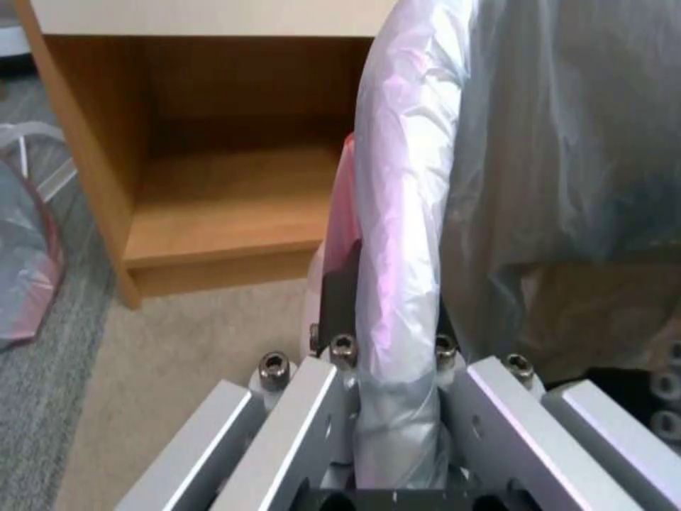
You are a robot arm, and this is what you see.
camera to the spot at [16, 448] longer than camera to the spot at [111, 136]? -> No.
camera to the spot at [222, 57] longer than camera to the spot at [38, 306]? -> Yes.
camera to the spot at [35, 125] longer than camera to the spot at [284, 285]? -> Yes.
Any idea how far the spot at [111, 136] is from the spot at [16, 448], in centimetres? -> 28.7
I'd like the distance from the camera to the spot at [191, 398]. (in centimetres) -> 42.5
